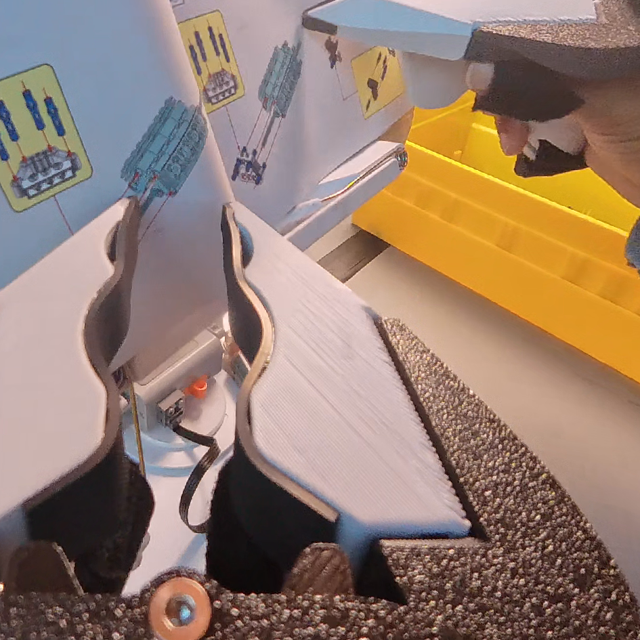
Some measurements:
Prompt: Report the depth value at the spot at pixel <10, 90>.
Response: 10.5 cm

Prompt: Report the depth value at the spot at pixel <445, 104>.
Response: 26.4 cm

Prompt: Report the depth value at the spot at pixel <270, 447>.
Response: 7.5 cm

